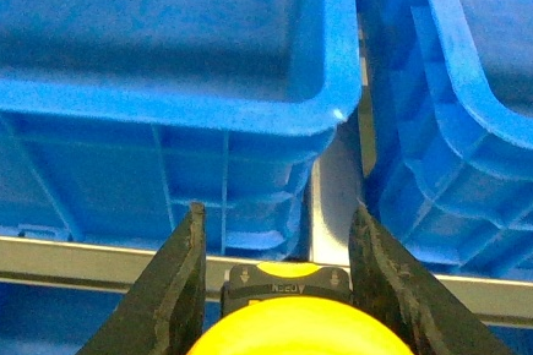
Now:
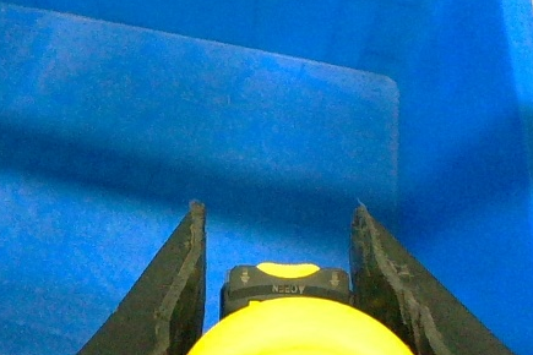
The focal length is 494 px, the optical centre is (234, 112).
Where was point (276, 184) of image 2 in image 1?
[187, 50]
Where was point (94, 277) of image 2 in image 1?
hidden
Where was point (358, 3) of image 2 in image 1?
out of view
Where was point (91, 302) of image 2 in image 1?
hidden
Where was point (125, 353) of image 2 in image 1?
on the gripper
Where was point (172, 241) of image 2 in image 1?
on the gripper
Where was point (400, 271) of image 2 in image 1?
on the gripper
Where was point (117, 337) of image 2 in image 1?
on the gripper
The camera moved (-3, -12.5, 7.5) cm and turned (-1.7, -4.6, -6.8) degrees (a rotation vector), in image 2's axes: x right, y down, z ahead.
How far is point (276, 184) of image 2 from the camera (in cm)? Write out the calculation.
Same point in image 1: (187, 50)
Lens distortion: small
Without the rotation = (187, 50) rotated by (1.7, 4.6, 6.8) degrees = (235, 33)
Shift in y = 33 − 184 = -151 px
Pixels from centre = 33 − 112 = -79 px
Depth = (focal length × move down − pixels from centre × move ahead) ÷ shift = (494 × (-12.5) − (-79) × 7.5) ÷ (-151) = (-6175 − (-592.5)) ÷ (-151) = -5582.5 ÷ (-151) = 37.0 cm
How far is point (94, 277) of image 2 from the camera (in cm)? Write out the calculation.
Same point in image 1: hidden, so can't triangulate
Depth ≈ 32.1 cm
